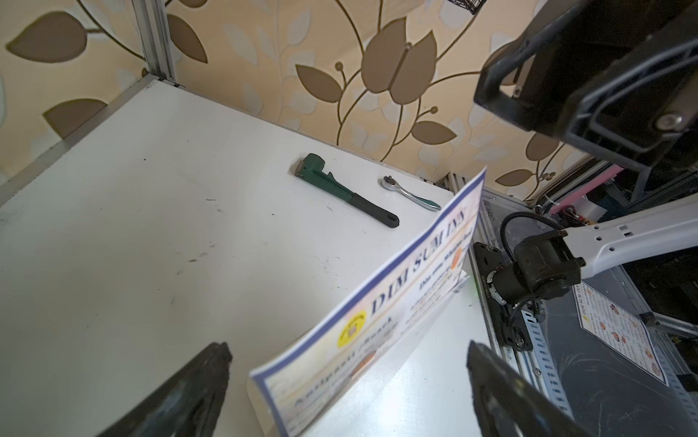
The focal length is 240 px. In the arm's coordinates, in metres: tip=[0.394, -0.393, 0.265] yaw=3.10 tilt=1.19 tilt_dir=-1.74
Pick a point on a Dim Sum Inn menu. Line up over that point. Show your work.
Dim Sum Inn menu: at (301, 381)
Going straight down, the gripper lands at: (314, 381)
Error right in the image ≈ -0.008 m
Error up in the image ≈ 0.000 m
Image right, in the arm's axes = (cos(yaw), sin(yaw)) = (cos(3.10), sin(3.10)) = (-0.999, 0.042)
Image up, in the arm's axes = (-sin(yaw), cos(yaw)) = (-0.042, -0.999)
Move = error right × image right + error up × image up = -0.008 × (-0.999, 0.042) + 0.000 × (-0.042, -0.999) = (0.008, 0.000) m
New position = tip + move = (0.394, -0.393) + (0.008, 0.000) = (0.402, -0.393) m
Distance to move = √(0.008² + 0.000²) = 0.008 m
Lined up before moving (within 0.02 m)? 0.008 < 0.02, so yes
